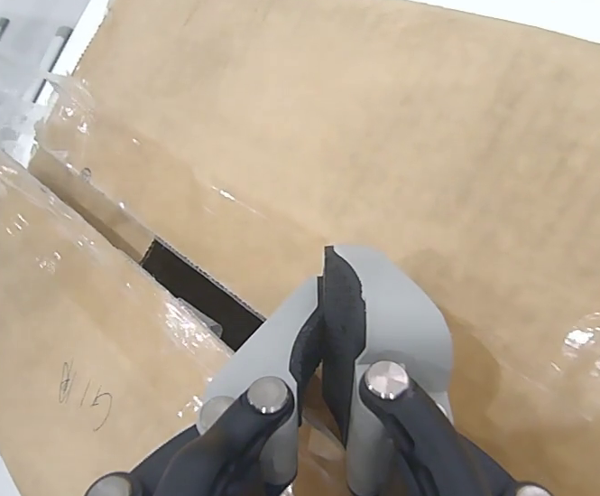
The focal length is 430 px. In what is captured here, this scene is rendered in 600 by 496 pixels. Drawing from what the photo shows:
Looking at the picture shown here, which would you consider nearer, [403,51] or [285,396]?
[285,396]

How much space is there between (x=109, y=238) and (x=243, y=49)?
0.098 meters

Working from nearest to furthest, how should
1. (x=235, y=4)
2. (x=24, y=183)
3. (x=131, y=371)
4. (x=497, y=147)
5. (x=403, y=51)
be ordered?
(x=497, y=147) → (x=403, y=51) → (x=131, y=371) → (x=235, y=4) → (x=24, y=183)

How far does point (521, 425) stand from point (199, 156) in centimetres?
14.5

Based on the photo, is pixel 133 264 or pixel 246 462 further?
pixel 133 264

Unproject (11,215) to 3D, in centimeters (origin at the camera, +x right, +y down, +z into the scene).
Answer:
(-14.7, -1.6, 22.8)

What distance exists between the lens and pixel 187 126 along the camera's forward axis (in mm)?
185

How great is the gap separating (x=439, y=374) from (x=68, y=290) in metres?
0.166

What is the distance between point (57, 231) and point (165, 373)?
0.098 m

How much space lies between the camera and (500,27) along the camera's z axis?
4.79 inches

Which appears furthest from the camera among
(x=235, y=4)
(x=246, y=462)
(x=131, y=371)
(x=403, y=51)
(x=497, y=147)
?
(x=235, y=4)

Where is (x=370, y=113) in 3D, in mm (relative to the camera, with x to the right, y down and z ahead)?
(21, -42, 137)

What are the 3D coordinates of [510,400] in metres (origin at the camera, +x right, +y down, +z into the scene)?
(0.050, 0.037, 0.097)

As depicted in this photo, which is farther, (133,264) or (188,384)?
(133,264)

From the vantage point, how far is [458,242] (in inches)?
4.42

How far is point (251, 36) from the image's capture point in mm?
181

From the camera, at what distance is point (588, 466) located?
0.085 metres

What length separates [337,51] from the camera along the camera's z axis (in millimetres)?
152

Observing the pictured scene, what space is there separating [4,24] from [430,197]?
272.5cm

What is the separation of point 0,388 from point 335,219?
0.181 metres

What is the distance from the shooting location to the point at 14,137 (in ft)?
0.793

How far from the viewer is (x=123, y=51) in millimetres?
227

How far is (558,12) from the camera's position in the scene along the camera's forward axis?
276 millimetres
